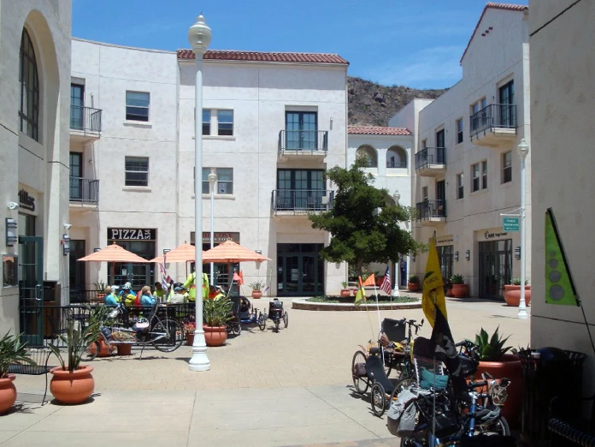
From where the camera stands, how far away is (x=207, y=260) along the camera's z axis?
61.0ft

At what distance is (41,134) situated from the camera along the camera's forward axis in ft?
51.5

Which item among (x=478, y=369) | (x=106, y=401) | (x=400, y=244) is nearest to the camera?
(x=478, y=369)

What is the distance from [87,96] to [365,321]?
18.6m

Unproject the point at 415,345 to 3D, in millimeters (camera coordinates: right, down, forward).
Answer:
(1429, 1471, 7531)

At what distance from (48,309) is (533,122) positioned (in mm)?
11125

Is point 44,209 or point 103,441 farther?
point 44,209

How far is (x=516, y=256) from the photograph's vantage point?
28139 millimetres

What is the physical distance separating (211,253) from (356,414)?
10973 millimetres

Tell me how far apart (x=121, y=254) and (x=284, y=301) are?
41.1 ft

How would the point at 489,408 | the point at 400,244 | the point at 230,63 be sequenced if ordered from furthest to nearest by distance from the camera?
the point at 230,63 > the point at 400,244 > the point at 489,408

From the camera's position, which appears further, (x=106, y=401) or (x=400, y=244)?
(x=400, y=244)

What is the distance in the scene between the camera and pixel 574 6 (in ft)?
23.8

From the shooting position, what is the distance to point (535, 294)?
7938mm

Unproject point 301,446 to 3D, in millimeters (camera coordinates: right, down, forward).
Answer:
(41, 2438, 6796)

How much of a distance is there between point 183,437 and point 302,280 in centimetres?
2777

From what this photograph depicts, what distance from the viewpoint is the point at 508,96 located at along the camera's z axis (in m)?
30.4

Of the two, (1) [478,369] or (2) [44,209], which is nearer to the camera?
(1) [478,369]

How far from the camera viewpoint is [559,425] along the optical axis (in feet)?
19.6

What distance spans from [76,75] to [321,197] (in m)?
14.0

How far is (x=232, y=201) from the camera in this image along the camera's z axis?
110 ft

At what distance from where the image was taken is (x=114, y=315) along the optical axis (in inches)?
514

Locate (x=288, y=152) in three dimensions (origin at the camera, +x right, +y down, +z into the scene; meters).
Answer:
(-0.49, -3.79, 33.34)
